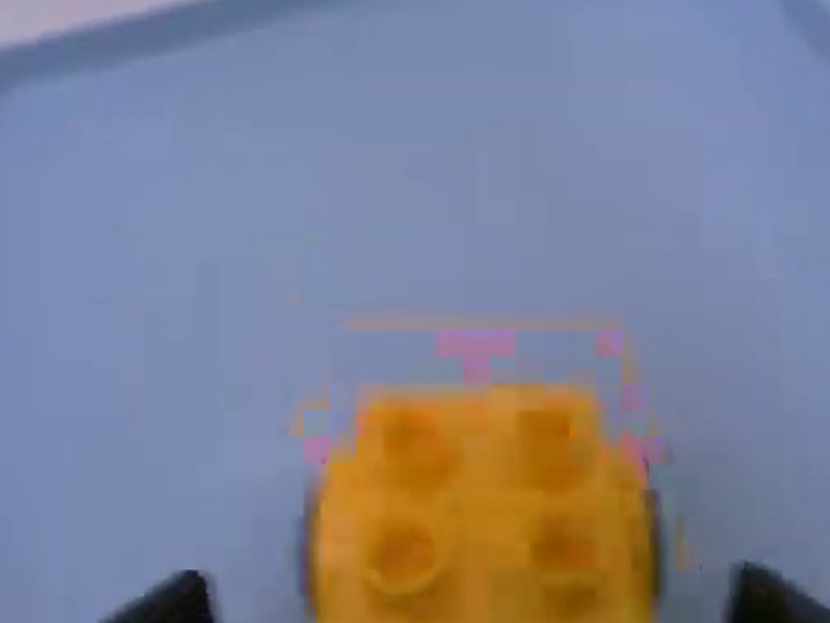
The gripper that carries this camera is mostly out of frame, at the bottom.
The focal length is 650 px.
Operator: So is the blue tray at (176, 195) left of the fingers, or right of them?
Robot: Left.
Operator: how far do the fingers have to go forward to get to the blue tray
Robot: 11.5 centimetres.
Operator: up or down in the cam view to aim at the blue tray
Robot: Up.
